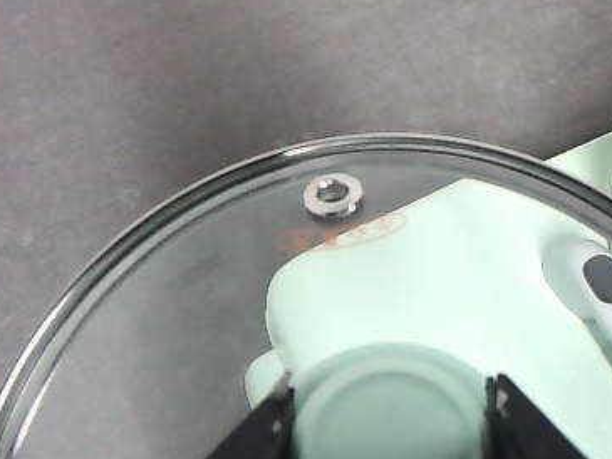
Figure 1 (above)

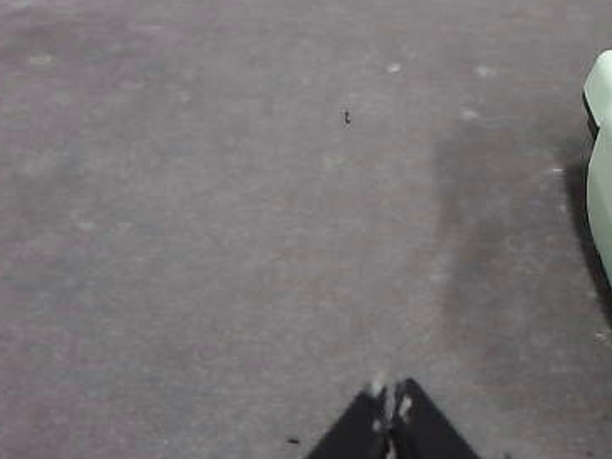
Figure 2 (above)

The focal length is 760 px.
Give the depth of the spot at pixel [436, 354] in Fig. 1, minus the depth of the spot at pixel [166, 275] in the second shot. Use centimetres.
-23 cm
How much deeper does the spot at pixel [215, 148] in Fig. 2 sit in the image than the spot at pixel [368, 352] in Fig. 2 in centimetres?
13 cm
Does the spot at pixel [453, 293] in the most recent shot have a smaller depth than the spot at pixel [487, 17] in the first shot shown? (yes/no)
Yes
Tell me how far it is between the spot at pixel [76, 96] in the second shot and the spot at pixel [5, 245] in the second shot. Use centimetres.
16 cm
